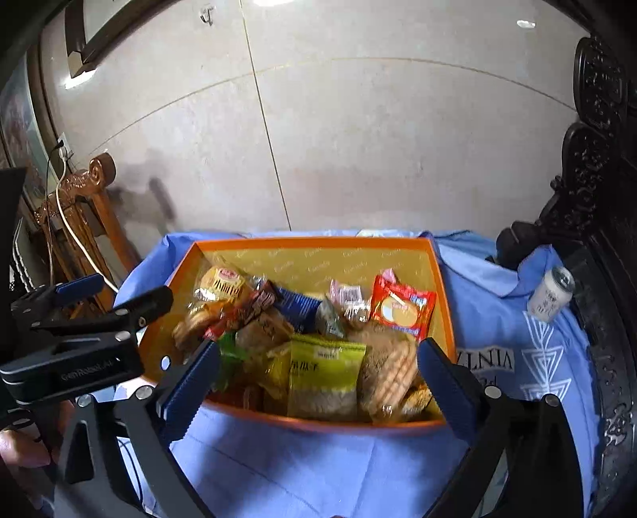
| camera depth of the spot at pixel (447, 251) | 38 centimetres |
| distance from camera to the spot at pixel (229, 327) | 28 centimetres |
| the spot at pixel (399, 361) camera distance | 22 centimetres |
| the spot at pixel (174, 254) depth | 48 centimetres |
| distance between the spot at pixel (414, 255) and the spot at pixel (356, 153) | 18 centimetres |
